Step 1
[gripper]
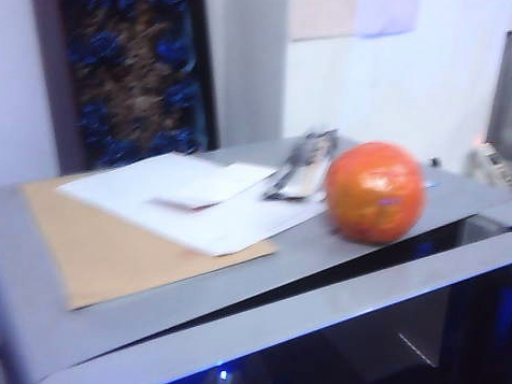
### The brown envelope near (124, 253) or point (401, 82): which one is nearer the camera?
The brown envelope near (124, 253).

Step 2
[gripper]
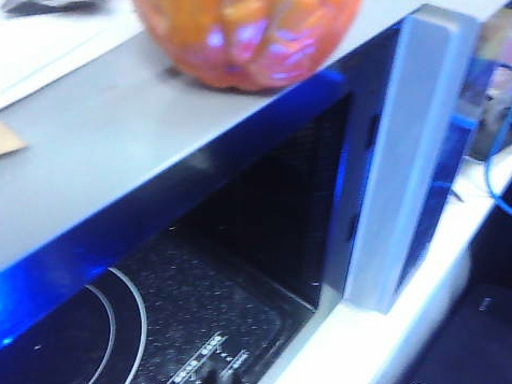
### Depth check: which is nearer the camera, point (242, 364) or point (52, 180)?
Point (52, 180).

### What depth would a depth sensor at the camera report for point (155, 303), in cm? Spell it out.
Thirty-six centimetres.

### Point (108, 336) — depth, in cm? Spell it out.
Thirty-four centimetres.

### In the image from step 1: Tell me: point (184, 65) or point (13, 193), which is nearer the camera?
Point (13, 193).

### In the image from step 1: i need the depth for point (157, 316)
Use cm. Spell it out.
Twenty-nine centimetres.

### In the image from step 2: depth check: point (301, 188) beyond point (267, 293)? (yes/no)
No.

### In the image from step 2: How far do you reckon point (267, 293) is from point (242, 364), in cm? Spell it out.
Six centimetres.

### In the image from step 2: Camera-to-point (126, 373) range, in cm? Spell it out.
Thirty-two centimetres.

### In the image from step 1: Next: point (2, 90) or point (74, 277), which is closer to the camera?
Point (74, 277).

